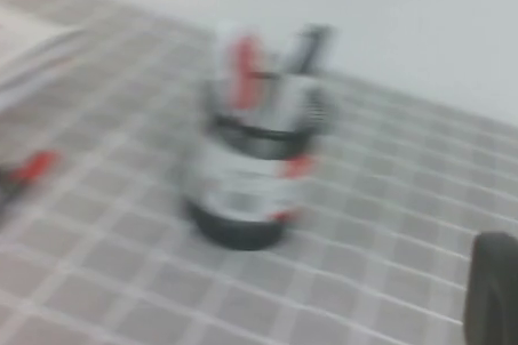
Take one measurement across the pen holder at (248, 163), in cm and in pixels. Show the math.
Physical size: about 8.1 cm
Edges: (194, 148), (306, 177)
Size in the image = sqrt((306 - 194)^2 + (177 - 148)^2) = 116 px
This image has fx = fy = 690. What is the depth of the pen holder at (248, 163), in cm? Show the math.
Distance from the camera = focal length * physical size / size in the image = 690 * 8.1 / 116 = 48.2 cm
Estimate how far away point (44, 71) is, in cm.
59.4
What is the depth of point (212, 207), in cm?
48.2
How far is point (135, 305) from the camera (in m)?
0.427
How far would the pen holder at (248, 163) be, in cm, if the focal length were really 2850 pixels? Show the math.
Distance from the camera = focal length * physical size / size in the image = 2850 * 8.1 / 116 = 199.0 cm
